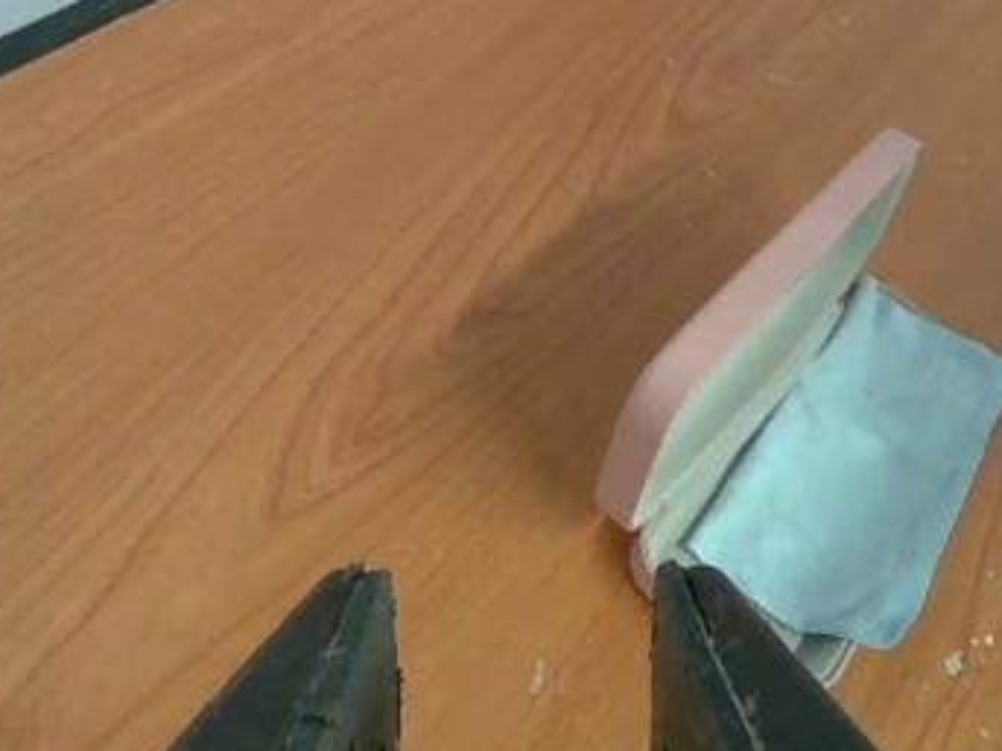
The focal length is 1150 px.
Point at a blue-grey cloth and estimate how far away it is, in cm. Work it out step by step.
Pixel: (831, 515)
Opposite edges: (776, 414), (951, 530)
Span in pixels = √((951 - 776)² + (530 - 414)²) = 210 px
True span ≈ 6.5 cm
Distance from the camera = focal length · true span / span in pixels = 1150 · 6.5 / 210 = 35.6 cm
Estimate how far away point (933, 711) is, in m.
0.338
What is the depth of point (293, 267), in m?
0.394
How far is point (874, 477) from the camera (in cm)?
38.3
